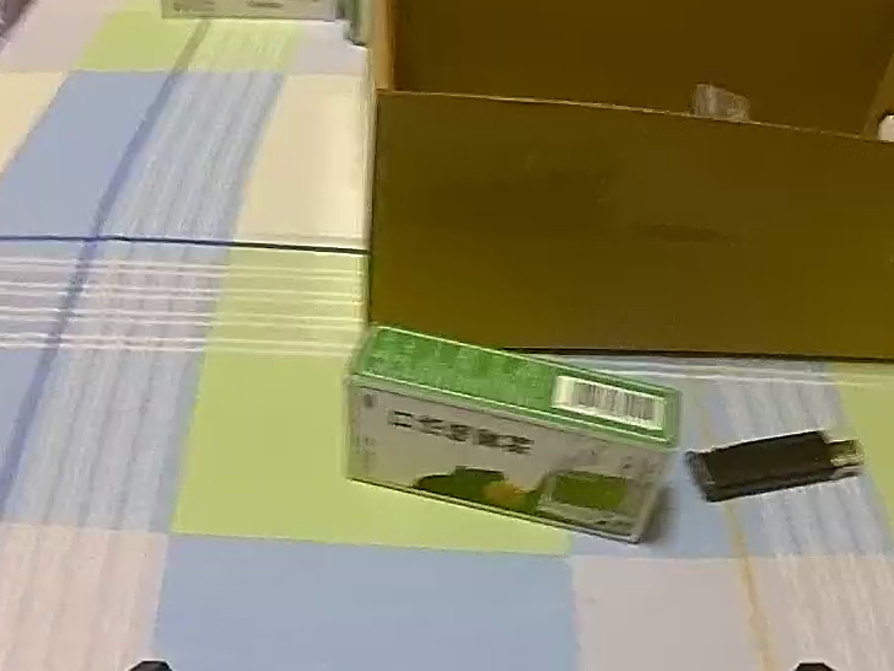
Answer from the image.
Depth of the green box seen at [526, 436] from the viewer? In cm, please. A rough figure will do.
I'd estimate 31 cm.
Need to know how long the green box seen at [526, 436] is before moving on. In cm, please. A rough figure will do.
11 cm, roughly.
